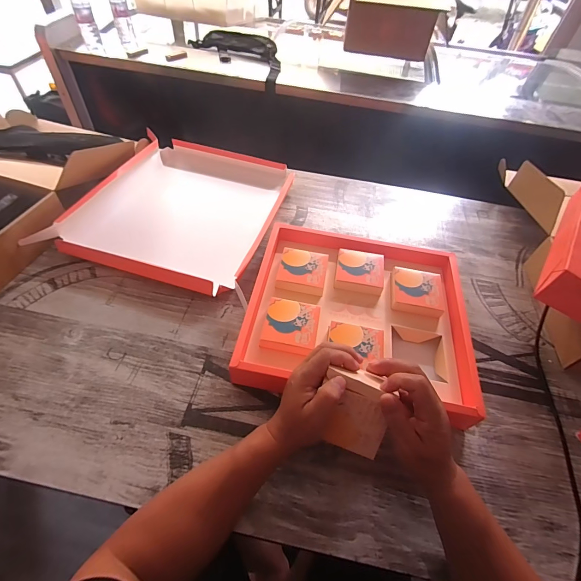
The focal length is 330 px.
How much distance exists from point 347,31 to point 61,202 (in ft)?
3.968

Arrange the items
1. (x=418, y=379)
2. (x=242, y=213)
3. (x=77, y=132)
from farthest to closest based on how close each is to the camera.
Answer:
(x=77, y=132)
(x=242, y=213)
(x=418, y=379)

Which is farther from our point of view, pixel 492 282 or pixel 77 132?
pixel 77 132

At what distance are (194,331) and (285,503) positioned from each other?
0.966 ft

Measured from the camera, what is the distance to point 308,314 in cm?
53.7

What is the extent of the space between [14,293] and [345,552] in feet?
2.201

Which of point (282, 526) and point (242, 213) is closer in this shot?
point (282, 526)

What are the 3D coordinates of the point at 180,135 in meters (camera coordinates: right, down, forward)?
(-0.686, -0.965, 2.040)

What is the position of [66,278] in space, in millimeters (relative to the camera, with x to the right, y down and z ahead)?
(-422, -22, 615)

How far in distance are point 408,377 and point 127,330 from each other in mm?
452

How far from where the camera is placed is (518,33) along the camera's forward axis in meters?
1.976

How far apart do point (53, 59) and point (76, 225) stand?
872 millimetres

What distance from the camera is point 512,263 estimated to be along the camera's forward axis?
2.390 feet

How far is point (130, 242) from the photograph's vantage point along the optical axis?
2.364 feet

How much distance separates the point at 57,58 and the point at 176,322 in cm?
117.5

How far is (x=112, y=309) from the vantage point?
581 millimetres

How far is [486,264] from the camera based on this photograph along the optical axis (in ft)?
2.342

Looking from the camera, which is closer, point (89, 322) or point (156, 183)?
point (89, 322)

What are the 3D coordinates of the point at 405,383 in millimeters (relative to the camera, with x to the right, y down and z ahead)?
(125, 101, 354)

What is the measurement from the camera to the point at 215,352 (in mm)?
540

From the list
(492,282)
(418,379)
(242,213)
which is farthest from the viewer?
(242,213)

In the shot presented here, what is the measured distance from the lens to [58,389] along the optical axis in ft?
1.597

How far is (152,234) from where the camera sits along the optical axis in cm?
75.0
